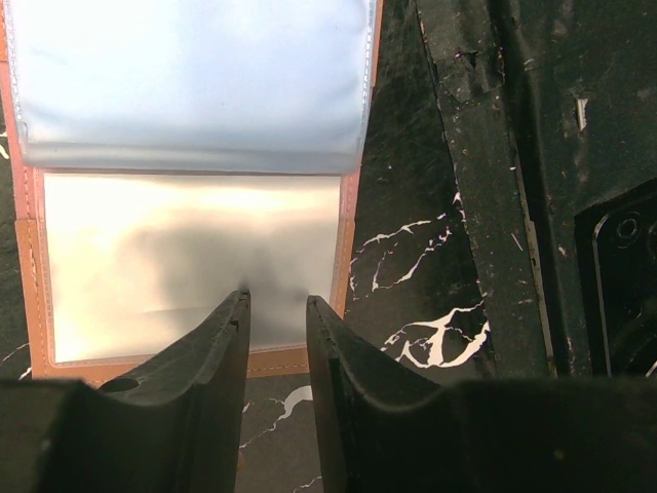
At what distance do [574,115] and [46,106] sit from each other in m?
0.17

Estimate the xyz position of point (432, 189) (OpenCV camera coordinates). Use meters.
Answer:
(0.036, -0.020, 0.160)

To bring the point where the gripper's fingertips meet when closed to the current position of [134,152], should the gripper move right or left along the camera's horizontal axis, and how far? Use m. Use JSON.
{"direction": "left", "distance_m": 0.035}

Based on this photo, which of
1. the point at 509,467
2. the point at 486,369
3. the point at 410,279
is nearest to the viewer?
the point at 509,467

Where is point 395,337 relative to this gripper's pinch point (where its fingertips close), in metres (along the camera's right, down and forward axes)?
(0.044, 0.016, 0.027)

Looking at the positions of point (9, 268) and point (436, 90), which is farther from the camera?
point (436, 90)

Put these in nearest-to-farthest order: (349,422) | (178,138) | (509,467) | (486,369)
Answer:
(509,467) < (349,422) < (178,138) < (486,369)

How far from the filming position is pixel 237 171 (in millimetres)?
128

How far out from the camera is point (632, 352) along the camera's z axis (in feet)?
0.69

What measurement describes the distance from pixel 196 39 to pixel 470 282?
12.9 centimetres

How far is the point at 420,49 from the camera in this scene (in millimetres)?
144

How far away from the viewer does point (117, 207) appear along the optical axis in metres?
0.12

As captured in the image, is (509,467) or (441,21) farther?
(441,21)

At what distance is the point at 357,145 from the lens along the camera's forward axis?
0.13 metres

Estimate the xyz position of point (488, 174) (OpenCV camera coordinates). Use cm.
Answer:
(5.9, -2.7, 17.1)

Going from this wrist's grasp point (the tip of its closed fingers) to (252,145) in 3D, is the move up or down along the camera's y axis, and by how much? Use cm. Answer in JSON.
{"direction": "up", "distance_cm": 4.8}

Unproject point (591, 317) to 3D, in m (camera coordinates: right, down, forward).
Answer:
(0.115, 0.031, 0.206)

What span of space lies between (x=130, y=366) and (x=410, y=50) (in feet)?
0.45

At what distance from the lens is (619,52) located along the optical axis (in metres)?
0.17

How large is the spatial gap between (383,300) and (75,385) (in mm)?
142

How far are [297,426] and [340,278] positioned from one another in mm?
66

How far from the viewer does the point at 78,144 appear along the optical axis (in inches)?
4.43

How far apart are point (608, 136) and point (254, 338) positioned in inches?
6.01

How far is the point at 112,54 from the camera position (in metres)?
0.11

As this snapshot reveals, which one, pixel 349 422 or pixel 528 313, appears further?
pixel 528 313

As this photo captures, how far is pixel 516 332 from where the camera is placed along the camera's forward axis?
0.643ft

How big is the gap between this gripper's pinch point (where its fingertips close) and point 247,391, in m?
0.04
